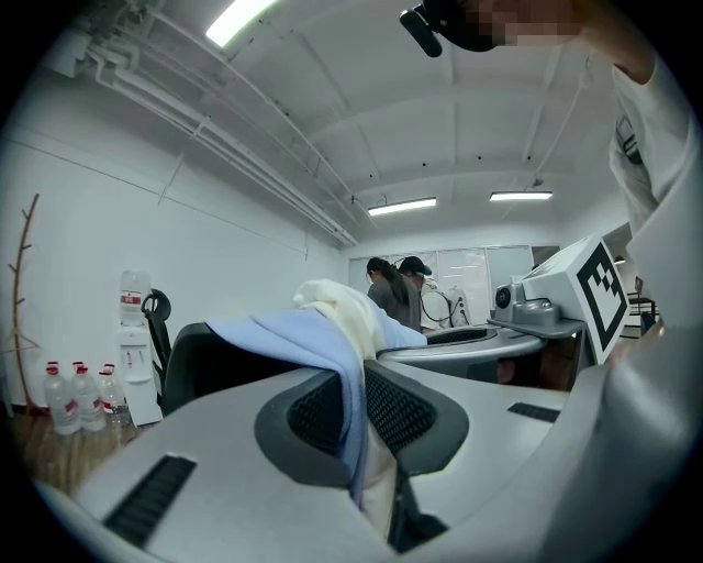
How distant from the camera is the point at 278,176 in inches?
70.93

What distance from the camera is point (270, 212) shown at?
236.9 cm

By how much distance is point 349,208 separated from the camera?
3.772 m

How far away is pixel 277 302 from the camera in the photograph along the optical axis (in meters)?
2.438

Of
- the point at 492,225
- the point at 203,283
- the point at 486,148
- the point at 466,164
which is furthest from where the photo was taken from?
the point at 492,225

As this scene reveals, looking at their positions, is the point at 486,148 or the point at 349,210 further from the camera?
the point at 349,210

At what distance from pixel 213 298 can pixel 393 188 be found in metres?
3.432

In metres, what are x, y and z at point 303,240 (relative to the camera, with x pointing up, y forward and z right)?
(0.754, 3.072, -0.938)

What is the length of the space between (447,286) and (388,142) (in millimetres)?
2951

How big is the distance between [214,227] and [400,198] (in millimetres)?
3532

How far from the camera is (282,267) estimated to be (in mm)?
2579

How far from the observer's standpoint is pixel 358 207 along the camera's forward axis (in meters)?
3.824

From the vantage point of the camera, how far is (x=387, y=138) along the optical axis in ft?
6.988

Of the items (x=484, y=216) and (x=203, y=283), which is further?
(x=484, y=216)

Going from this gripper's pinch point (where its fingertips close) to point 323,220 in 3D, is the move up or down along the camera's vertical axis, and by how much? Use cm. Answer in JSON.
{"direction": "up", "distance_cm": 114.9}

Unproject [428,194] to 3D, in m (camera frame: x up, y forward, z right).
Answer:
(1.880, 3.228, 1.681)

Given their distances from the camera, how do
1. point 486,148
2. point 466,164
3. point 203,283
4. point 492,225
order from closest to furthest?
point 203,283 → point 486,148 → point 466,164 → point 492,225

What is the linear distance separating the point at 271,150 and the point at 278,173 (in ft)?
2.827

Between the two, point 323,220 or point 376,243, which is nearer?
point 323,220

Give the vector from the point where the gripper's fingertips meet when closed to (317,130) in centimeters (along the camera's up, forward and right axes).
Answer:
(222.4, 179.3, -51.0)

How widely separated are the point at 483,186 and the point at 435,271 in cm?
212.2

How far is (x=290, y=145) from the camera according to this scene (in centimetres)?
216.5

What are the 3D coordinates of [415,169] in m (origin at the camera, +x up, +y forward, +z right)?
(2.069, 2.687, 1.193)

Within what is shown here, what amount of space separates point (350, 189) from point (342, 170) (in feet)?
1.432

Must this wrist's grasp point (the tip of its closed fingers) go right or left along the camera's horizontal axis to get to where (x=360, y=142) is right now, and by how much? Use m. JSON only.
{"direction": "right", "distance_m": 0.127}

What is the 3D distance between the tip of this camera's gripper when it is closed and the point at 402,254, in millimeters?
3807

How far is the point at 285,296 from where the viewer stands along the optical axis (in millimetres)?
2588
